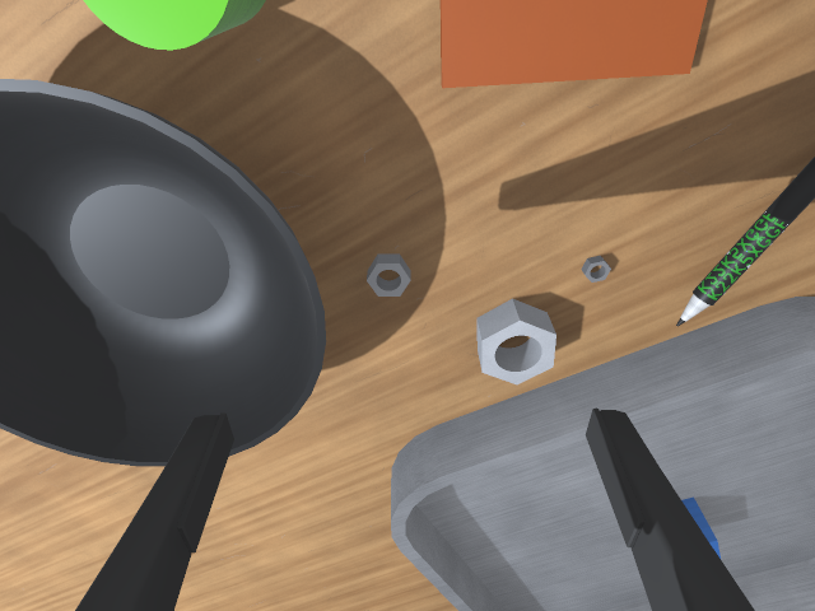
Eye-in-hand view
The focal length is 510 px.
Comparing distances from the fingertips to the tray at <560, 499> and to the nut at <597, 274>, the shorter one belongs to the nut.
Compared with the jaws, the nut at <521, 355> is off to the right.
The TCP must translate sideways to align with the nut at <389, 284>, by 8 mm left.
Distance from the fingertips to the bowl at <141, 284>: 146 mm.
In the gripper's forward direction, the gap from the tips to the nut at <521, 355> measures 90 mm.
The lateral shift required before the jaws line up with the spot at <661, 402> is 110 mm right.
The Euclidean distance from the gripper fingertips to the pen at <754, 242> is 166 mm.
